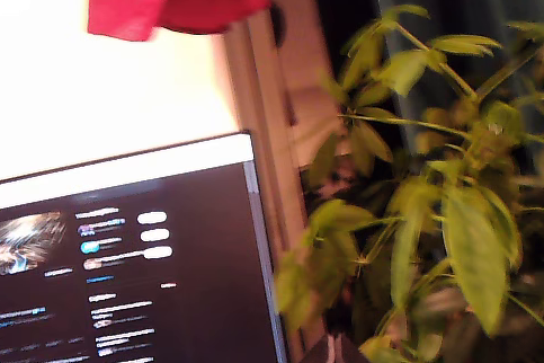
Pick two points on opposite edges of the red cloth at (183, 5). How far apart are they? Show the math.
Physical size ≈ 18.9 cm
Opposite edges: (88, 5), (266, 5)
Apparent size = 266 - 88 = 178 px
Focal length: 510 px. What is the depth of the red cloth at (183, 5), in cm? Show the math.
Depth = focal length × physical size / apparent size = 510 × 18.9 / 178 = 54.2 cm
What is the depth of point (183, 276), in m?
0.529
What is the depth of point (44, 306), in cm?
54.5
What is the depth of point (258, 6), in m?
0.589
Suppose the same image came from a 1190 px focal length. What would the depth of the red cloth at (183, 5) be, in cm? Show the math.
Depth = focal length × physical size / apparent size = 1190 × 18.9 / 178 = 126.4 cm
